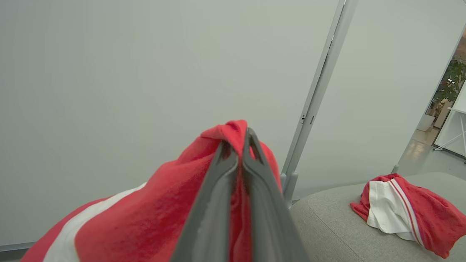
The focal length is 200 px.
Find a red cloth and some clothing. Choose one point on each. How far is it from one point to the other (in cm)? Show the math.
Red cloth: at (444, 224), depth ≈ 38.3 cm
Clothing: at (401, 208), depth ≈ 43.9 cm
Difference in the image plane ≈ 5.0 cm
Depth difference = 43.9 − 38.3 = 5.6 cm
Distance = √(difference in the image plane² + depth difference²) = √(5.0² + 5.6²) = 7.5 cm
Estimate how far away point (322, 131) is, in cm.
85.0
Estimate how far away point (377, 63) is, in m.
0.84
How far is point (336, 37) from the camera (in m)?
0.70
